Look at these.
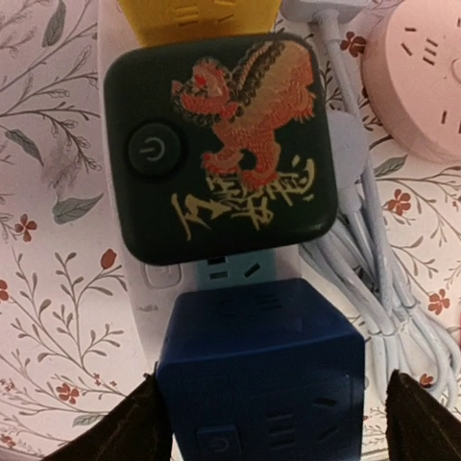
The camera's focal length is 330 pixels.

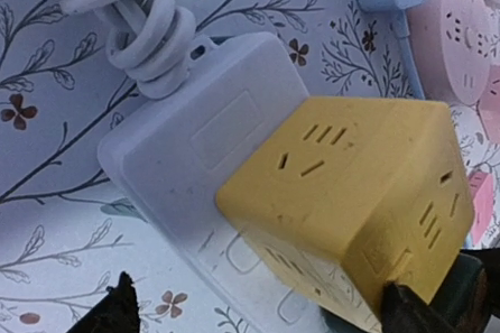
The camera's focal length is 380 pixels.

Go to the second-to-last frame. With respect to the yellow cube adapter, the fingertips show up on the right side of the frame.
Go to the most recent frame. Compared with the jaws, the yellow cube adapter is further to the right in the image.
